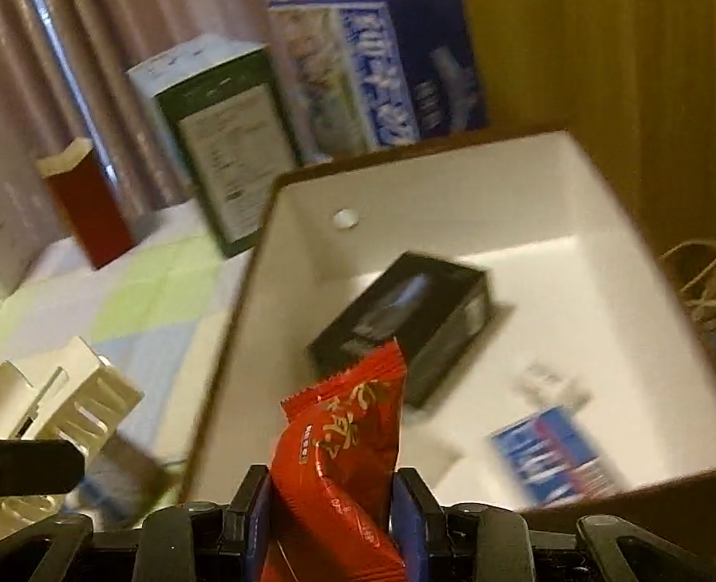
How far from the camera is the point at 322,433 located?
5.04 inches

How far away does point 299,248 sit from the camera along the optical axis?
494mm

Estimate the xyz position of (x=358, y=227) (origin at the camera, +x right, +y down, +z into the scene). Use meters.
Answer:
(0.001, -0.054, 0.502)

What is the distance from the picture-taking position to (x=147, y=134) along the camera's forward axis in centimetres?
147.8

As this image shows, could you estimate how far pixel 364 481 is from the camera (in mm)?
126

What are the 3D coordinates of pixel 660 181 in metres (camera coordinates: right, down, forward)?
(0.433, -0.163, 0.769)

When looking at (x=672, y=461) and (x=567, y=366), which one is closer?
(x=672, y=461)

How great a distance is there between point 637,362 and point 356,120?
41.3 centimetres

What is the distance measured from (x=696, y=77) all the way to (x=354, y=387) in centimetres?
78.1

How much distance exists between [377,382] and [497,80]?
63.6 cm

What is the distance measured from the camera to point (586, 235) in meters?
0.45

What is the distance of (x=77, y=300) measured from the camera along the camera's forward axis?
65.3 cm

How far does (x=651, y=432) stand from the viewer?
12.84 inches

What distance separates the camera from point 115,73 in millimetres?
1372

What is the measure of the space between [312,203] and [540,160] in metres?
0.19

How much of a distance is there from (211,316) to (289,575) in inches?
17.78

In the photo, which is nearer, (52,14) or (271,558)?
(271,558)

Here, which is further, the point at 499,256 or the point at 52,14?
the point at 52,14

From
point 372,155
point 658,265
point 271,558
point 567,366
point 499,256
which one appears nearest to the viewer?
point 271,558

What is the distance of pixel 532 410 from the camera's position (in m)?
0.37

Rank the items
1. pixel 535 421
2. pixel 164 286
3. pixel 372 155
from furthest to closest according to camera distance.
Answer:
1. pixel 164 286
2. pixel 372 155
3. pixel 535 421

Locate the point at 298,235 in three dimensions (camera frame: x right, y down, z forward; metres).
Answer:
(-0.049, -0.047, 0.501)

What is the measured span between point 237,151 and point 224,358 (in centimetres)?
32.0
